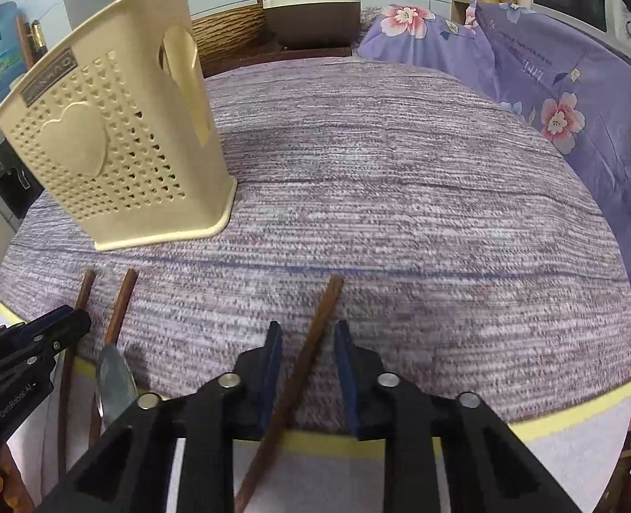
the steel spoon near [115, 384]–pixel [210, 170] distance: 0.14 metres
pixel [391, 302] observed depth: 0.14 metres
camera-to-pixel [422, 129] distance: 0.23 metres
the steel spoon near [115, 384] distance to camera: 0.10 metres
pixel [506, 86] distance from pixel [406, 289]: 0.82 metres
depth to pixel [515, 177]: 0.18 metres
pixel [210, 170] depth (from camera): 0.15 metres
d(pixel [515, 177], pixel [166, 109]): 0.26 metres
